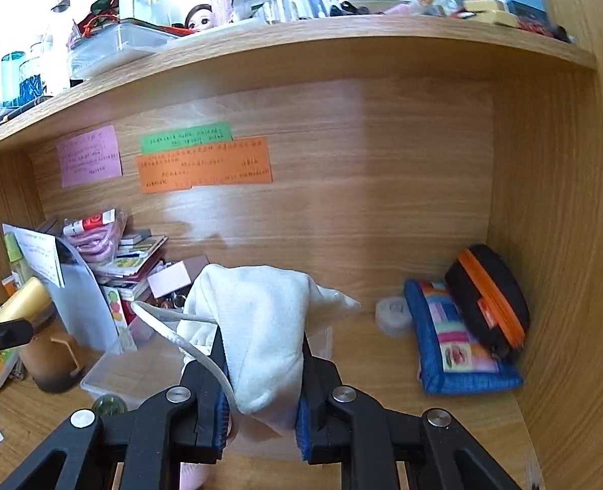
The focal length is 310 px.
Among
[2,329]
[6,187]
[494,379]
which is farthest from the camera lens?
[6,187]

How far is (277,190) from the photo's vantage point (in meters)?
0.426

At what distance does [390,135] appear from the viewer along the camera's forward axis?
0.381m

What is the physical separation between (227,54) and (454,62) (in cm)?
20.6

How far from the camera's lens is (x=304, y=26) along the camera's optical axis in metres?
0.156

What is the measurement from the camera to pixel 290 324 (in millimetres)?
89

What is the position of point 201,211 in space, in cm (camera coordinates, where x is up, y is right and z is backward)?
(5.2, -14.8, -44.7)

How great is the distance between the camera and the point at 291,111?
380 mm

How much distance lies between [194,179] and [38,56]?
0.944 ft

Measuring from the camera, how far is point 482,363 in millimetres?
286

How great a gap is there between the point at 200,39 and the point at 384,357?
40.0 cm

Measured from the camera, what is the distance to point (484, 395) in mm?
298

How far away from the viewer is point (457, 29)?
14.7cm

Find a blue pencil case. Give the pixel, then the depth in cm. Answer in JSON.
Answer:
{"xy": [454, 342], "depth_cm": 30.8}

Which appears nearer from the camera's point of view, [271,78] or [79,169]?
[271,78]

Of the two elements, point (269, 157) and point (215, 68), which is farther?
point (269, 157)

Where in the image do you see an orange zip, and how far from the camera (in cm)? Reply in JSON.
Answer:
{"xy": [489, 307], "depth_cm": 29.2}

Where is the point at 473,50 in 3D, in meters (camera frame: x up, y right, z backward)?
(0.144, 0.134, -0.173)

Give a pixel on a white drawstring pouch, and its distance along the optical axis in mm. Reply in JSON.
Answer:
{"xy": [262, 332], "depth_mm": 86}

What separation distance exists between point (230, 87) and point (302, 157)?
130mm
